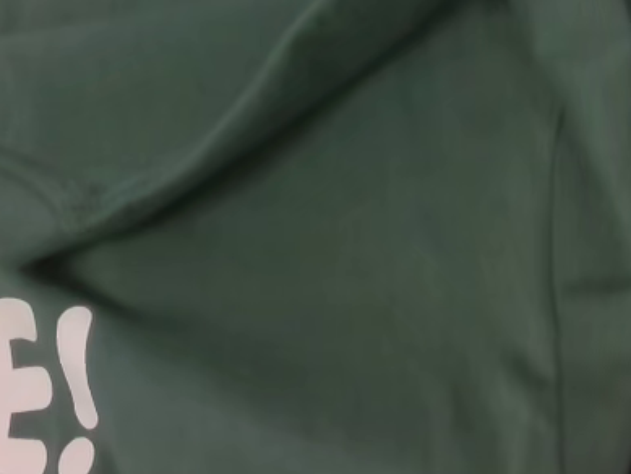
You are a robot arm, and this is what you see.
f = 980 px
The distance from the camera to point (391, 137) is 0.254m.
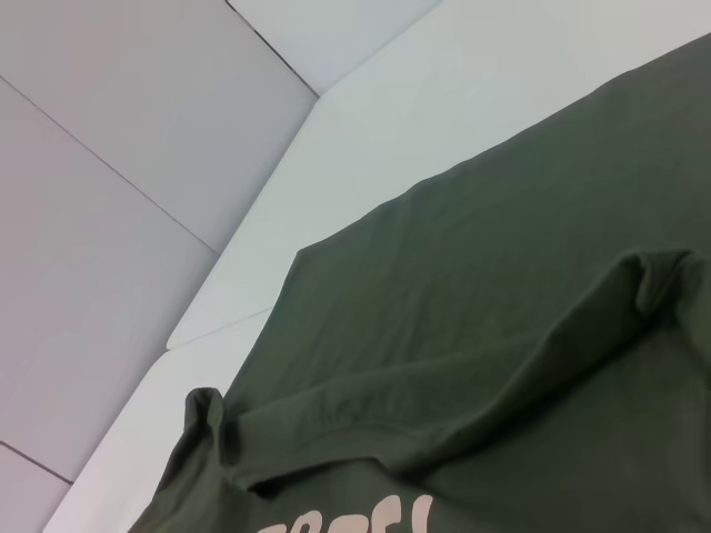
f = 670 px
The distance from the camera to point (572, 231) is 0.408m.
